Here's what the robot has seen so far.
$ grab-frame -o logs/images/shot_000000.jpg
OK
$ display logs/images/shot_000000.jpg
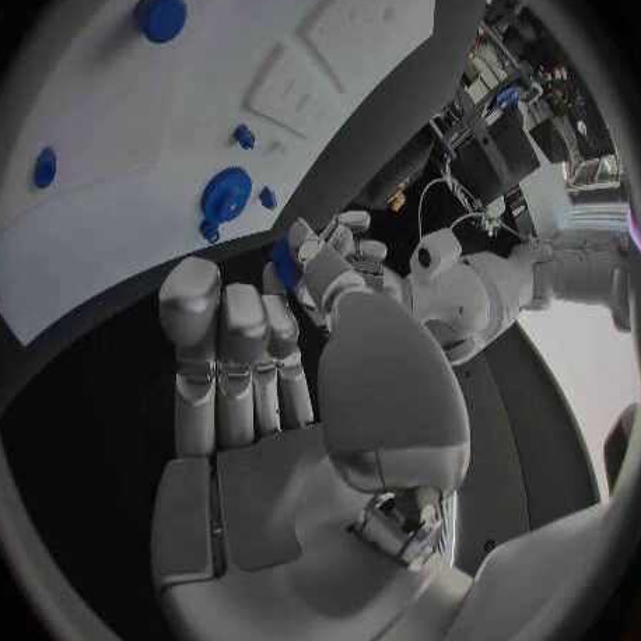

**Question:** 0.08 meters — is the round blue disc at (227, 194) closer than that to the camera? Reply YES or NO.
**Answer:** NO

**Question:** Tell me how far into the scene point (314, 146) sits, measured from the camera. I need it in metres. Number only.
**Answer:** 0.220

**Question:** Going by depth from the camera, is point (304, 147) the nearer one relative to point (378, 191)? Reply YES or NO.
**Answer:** YES

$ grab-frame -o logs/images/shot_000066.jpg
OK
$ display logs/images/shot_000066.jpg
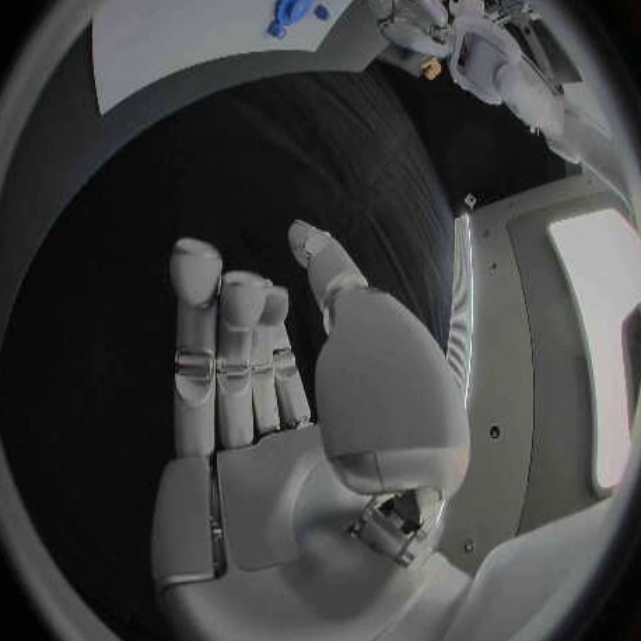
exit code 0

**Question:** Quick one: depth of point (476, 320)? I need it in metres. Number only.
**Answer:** 1.489

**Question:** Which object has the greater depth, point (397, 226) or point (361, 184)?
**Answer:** point (397, 226)

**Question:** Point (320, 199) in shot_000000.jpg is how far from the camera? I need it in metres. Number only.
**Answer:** 0.430

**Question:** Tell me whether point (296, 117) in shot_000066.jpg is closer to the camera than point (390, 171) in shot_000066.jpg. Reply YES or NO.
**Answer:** YES

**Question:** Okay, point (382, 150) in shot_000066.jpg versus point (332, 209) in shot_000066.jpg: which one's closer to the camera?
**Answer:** point (332, 209) in shot_000066.jpg

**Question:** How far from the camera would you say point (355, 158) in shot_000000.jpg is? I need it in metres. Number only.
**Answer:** 0.359

